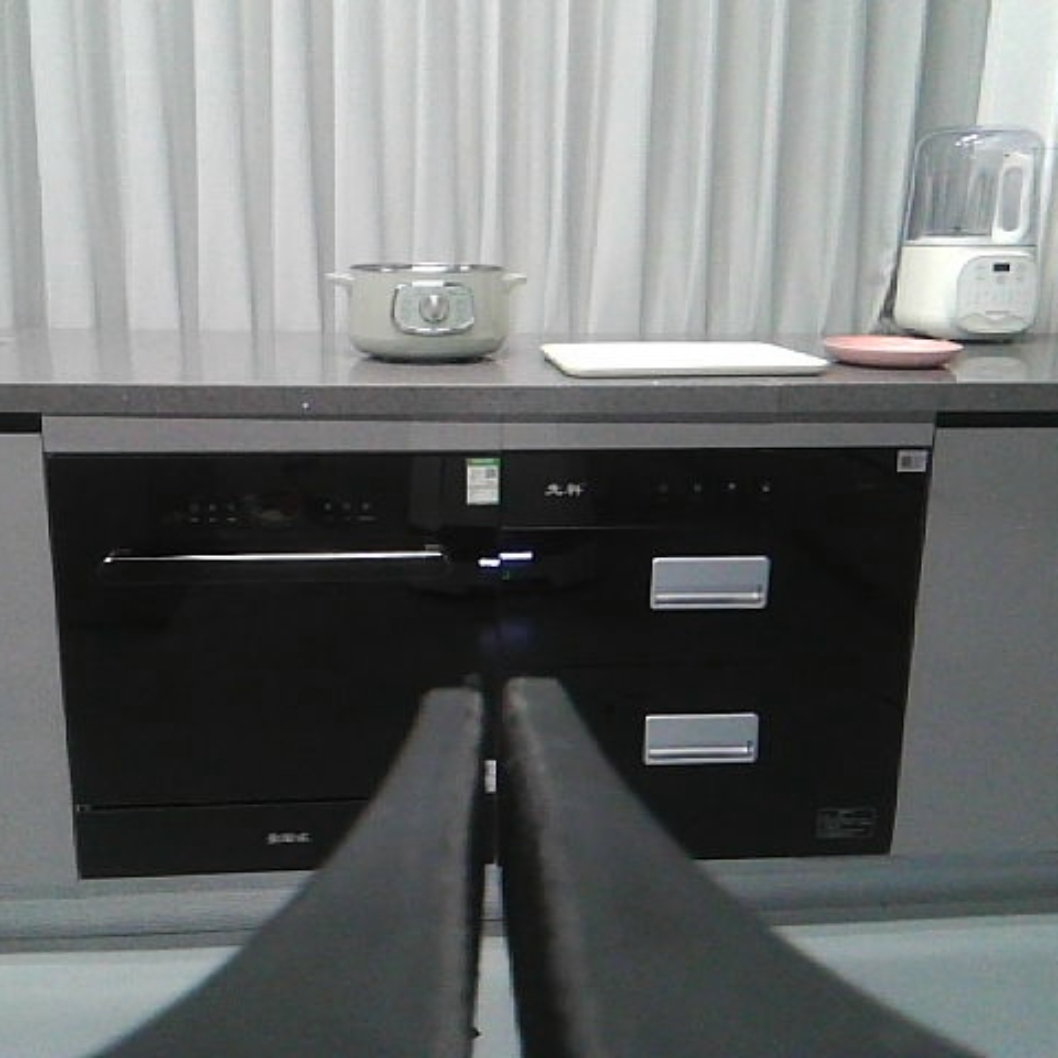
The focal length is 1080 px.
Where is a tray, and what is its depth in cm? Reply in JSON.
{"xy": [686, 360], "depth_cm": 160.1}
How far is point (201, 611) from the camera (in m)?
1.440
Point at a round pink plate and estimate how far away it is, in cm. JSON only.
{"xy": [889, 351], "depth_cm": 153.5}
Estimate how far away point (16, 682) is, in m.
1.442
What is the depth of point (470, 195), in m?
1.952
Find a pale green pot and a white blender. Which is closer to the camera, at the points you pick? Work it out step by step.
Pale green pot: pixel (426, 309), depth ≈ 152.3 cm
White blender: pixel (966, 232), depth ≈ 189.1 cm
Depths: 152.3 < 189.1
Closer to the camera: pale green pot
